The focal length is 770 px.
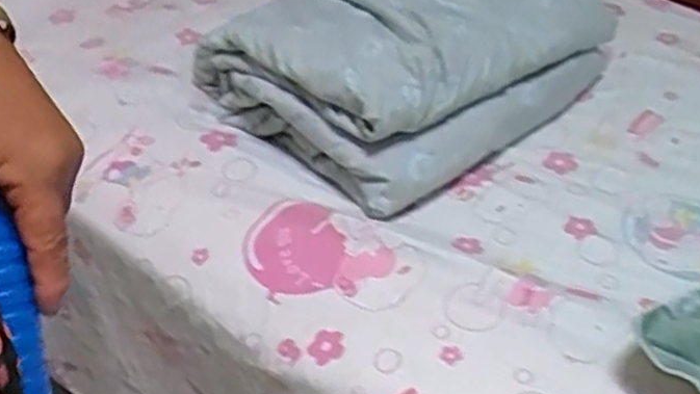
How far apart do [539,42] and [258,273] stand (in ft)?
1.395

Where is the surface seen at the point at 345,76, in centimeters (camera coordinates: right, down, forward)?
(-0.4, -12.6, 80.5)

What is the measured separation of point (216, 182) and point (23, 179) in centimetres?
53.3

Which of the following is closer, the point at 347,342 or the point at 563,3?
the point at 347,342

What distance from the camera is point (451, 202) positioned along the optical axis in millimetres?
862

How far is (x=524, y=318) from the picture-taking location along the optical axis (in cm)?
72.1

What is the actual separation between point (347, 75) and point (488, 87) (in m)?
0.180

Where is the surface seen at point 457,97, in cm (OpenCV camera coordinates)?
(11.7, -10.9, 83.7)

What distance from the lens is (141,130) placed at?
3.062ft

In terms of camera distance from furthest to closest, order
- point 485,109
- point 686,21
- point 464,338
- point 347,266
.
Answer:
point 686,21, point 485,109, point 347,266, point 464,338

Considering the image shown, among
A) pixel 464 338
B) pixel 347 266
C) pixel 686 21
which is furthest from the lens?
pixel 686 21

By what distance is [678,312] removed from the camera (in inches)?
26.12

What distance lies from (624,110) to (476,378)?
0.462 metres

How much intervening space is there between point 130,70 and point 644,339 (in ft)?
2.383

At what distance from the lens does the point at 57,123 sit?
354 mm

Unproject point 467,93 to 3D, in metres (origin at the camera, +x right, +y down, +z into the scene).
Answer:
(0.131, -0.116, 0.855)

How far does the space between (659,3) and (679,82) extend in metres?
0.188

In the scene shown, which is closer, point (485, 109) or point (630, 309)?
point (630, 309)

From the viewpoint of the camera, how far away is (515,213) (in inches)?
33.36

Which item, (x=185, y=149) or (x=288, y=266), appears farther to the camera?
(x=185, y=149)

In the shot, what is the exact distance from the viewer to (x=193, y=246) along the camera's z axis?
2.647 ft

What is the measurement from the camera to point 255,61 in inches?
33.97

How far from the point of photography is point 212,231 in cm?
81.7
